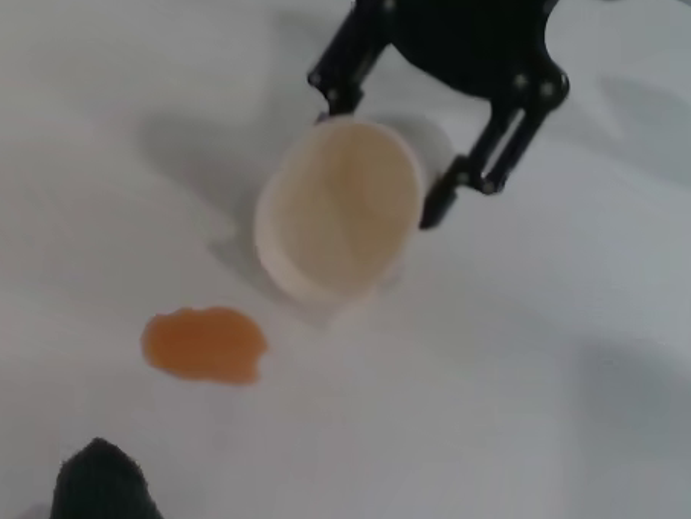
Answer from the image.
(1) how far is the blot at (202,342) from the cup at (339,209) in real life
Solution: 8.4 cm
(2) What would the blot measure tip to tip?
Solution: 4.9 cm
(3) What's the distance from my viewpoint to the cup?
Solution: 38.8 cm
